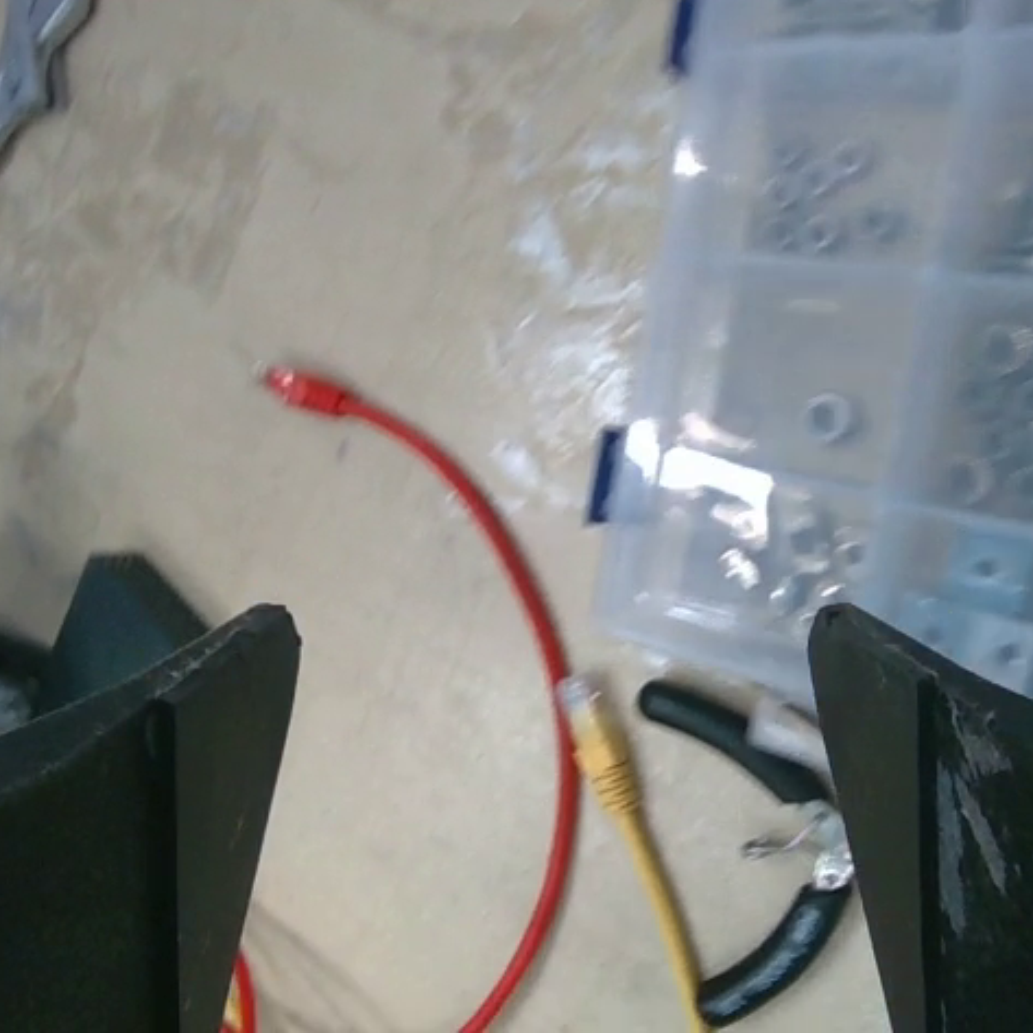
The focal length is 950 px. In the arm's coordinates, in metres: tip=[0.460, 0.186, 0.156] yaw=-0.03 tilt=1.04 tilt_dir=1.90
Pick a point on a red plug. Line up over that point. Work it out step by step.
Red plug: at (311, 394)
Going straight down, the gripper lands at: (790, 670)
Error right in the image ~ -0.177 m
Error up in the image ~ 0.099 m
Image right, in the arm's axes = (cos(yaw), sin(yaw)) = (cos(-0.03), sin(-0.03)) = (1.000, -0.030)
Image up, in the arm's axes = (-sin(yaw), cos(yaw)) = (0.030, 1.000)
Move = error right * image right + error up * image up = -0.177 * (1.000, -0.030) + 0.099 * (0.030, 1.000) = (-0.174, 0.104) m
Goal = tip + move = (0.460, 0.186) + (-0.174, 0.104) = (0.286, 0.290) m
Distance to move = sqrt((-0.174)**2 + 0.104**2) = 0.203 m
Already lined up (within 0.02 m)? 0.203 >= 0.02, so no
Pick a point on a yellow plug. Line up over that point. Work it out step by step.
Yellow plug: at (601, 743)
Going straight down, the gripper lands at: (790, 670)
Error right in the image ~ -0.062 m
Error up in the image ~ -0.023 m
Image right, in the arm's axes = (cos(yaw), sin(yaw)) = (cos(-0.03), sin(-0.03)) = (1.000, -0.030)
Image up, in the arm's axes = (-sin(yaw), cos(yaw)) = (0.030, 1.000)
Move = error right * image right + error up * image up = -0.062 * (1.000, -0.030) + (-0.023) * (0.030, 1.000) = (-0.063, -0.021) m
Goal = tip + move = (0.460, 0.186) + (-0.063, -0.021) = (0.397, 0.165) m
Distance to move = sqrt((-0.063)**2 + (-0.021)**2) = 0.066 m
Already lined up (within 0.02 m)? 0.066 >= 0.02, so no
